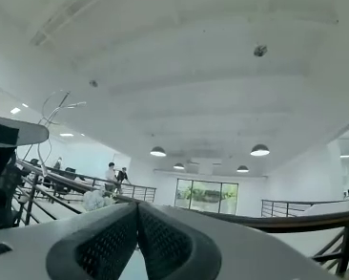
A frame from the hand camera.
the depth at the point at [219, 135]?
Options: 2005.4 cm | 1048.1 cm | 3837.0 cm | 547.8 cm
547.8 cm
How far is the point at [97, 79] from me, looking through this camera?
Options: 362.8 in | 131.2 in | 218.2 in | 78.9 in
131.2 in
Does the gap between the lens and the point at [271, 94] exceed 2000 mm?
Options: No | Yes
Yes
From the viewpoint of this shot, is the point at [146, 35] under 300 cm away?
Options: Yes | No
Yes
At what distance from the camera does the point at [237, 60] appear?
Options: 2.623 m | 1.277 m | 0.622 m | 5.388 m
2.623 m
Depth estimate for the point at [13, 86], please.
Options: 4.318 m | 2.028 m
2.028 m
